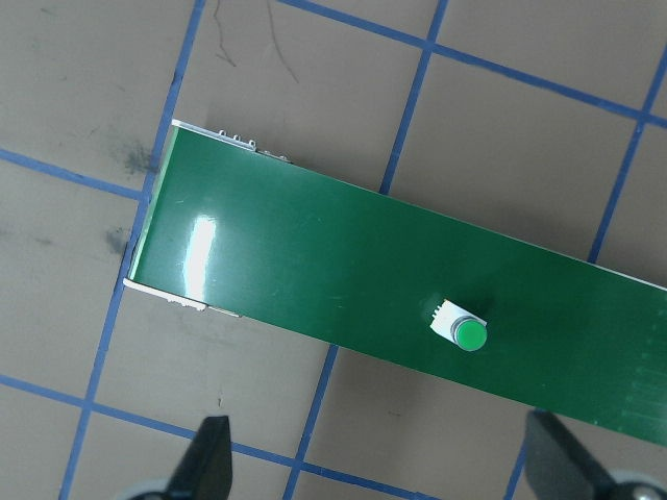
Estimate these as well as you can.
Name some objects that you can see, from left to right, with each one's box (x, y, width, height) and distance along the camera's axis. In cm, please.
long green panel: [129, 128, 538, 317]; 45.1 cm
white green button module: [430, 300, 58, 51]; 41.9 cm

